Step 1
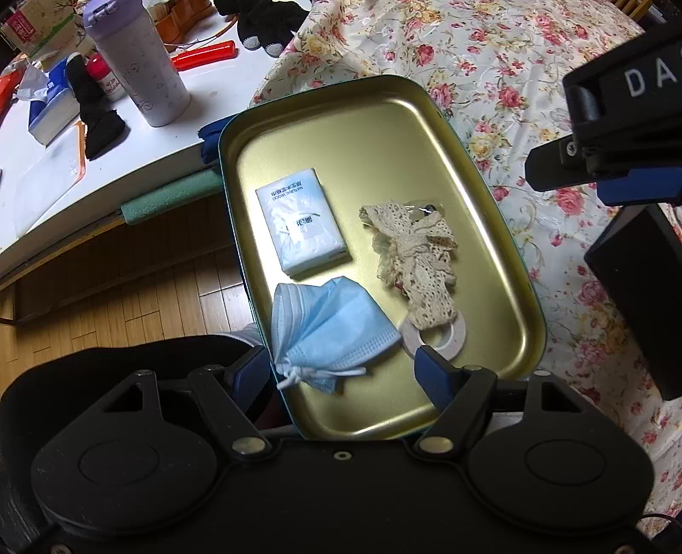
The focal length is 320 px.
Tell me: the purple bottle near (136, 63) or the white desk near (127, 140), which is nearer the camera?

the purple bottle

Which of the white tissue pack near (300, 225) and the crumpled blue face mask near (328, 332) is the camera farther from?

the white tissue pack

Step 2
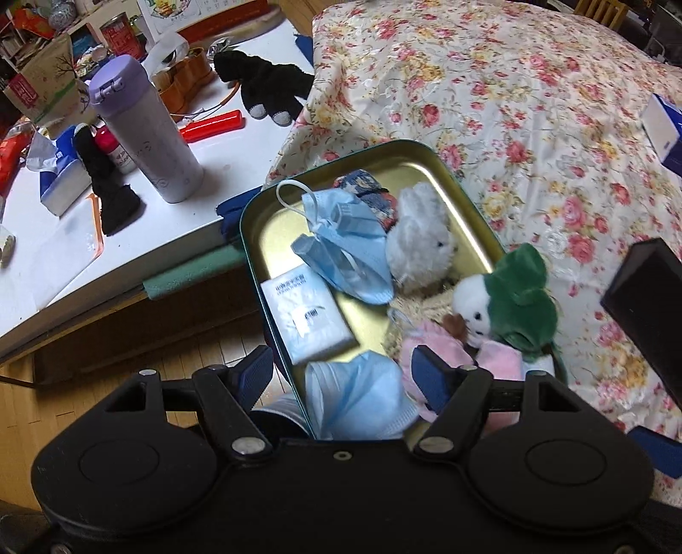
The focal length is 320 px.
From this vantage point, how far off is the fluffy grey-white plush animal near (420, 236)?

20.9 centimeters

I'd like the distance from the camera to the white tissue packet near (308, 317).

24.0 centimeters

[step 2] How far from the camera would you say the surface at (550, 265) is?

21.6 centimeters

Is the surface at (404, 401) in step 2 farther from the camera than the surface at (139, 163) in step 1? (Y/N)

N

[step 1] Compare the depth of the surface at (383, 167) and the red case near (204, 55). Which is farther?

the red case near (204, 55)

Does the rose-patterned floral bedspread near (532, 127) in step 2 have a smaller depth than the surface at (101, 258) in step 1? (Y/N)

Y

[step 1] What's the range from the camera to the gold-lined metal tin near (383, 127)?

27.8 centimeters

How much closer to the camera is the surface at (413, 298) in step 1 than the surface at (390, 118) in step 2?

13.1 centimeters

